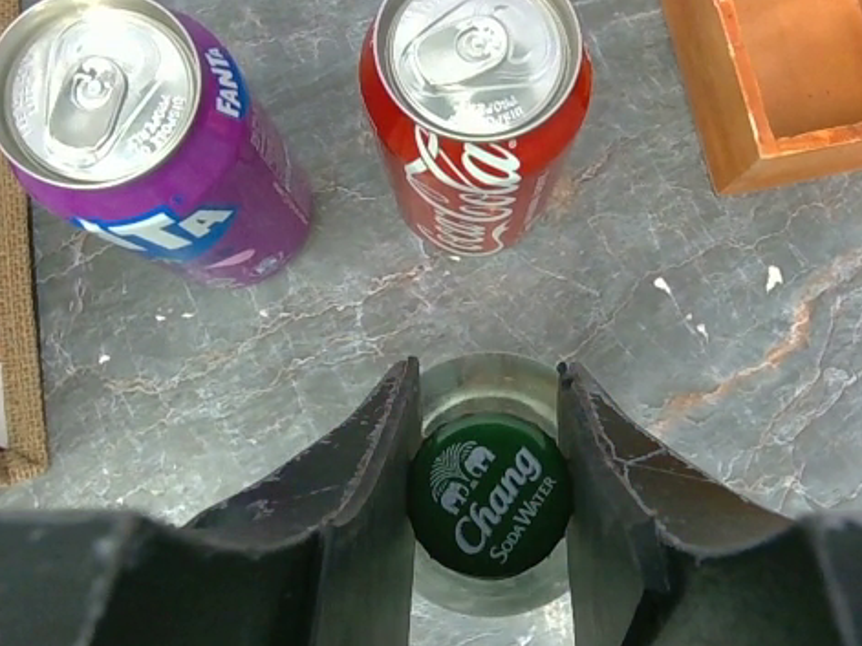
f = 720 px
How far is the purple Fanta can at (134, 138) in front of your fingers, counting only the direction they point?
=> Roughly 6.4 cm ahead of the tips.
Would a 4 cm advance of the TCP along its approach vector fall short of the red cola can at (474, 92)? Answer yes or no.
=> Yes
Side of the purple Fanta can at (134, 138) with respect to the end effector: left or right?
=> I'd say left.
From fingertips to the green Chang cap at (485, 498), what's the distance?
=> The green Chang cap at (485, 498) is 4.0 cm away.
